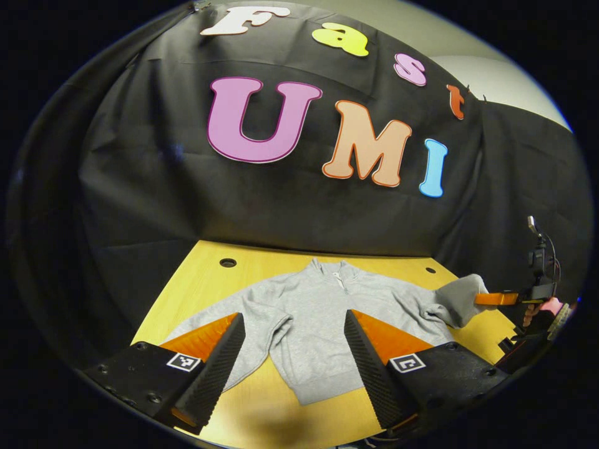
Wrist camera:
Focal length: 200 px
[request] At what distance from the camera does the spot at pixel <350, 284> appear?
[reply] Depth: 22 inches.
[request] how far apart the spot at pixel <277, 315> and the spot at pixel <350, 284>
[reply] About 11 inches.
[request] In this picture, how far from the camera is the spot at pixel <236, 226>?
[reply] 25 inches, roughly.
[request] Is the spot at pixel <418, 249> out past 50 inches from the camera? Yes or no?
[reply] No.
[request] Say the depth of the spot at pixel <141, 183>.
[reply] Around 18 inches.
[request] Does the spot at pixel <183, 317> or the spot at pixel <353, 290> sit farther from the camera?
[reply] My answer is the spot at pixel <353, 290>.
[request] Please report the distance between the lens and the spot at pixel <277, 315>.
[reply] Close to 14 inches.
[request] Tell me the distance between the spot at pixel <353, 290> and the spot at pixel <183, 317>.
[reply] I get 18 inches.
